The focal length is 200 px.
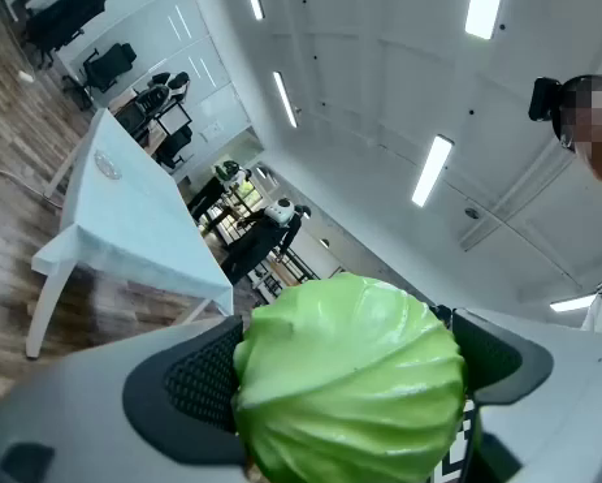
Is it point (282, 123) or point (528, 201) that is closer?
point (528, 201)

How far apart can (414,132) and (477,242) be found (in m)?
2.29

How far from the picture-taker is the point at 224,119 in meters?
3.89

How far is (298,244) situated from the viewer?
5.85m

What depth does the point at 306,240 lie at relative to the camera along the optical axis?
19.066 feet

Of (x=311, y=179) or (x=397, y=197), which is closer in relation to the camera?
(x=397, y=197)

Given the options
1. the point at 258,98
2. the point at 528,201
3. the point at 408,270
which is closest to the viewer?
the point at 528,201

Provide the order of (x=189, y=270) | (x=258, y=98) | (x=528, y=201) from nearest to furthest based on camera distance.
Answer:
1. (x=189, y=270)
2. (x=528, y=201)
3. (x=258, y=98)

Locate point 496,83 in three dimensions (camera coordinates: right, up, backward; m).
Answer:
(1.950, 1.650, -1.018)

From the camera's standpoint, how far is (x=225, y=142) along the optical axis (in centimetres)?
431.0

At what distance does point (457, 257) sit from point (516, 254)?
1.10 metres

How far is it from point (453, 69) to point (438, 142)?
3.640ft

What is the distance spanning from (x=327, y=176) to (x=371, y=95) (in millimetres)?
2127

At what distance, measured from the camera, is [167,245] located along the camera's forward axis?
2.510ft

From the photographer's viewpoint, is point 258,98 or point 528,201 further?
point 258,98

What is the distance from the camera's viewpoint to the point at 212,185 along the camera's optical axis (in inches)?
142.59

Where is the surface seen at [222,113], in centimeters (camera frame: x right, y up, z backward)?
(-181.3, 269.4, -378.3)

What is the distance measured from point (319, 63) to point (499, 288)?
5578mm

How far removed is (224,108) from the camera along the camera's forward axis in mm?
3722

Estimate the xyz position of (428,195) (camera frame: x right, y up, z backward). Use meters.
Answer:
(1.586, 0.563, -2.088)

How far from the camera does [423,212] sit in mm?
3420

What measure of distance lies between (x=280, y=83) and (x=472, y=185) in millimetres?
3661

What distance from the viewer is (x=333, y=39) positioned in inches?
88.82
